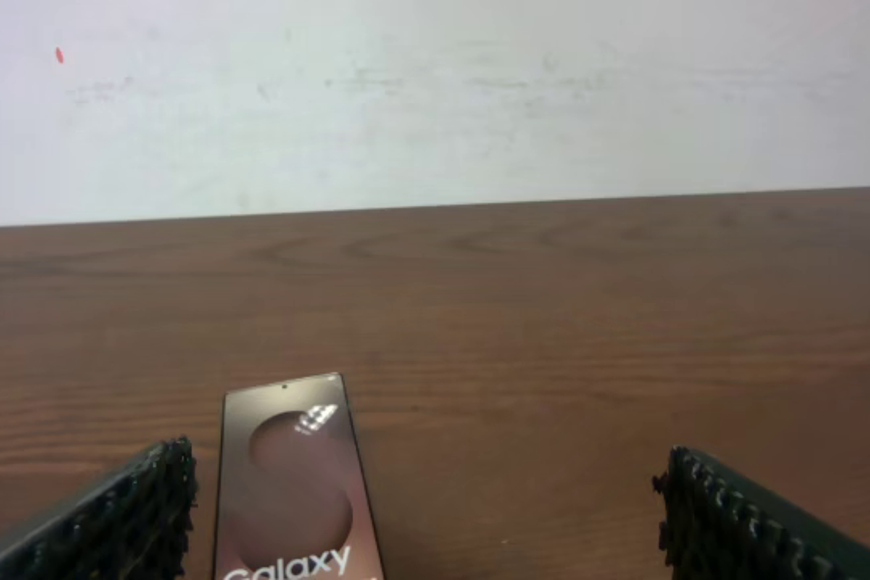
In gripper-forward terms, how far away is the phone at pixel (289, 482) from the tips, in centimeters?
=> About 13.7 centimeters.
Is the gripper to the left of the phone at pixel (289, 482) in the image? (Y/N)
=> N.
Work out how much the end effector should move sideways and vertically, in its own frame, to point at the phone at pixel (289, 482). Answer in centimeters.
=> 8.2 centimeters left, 14.6 centimeters down.
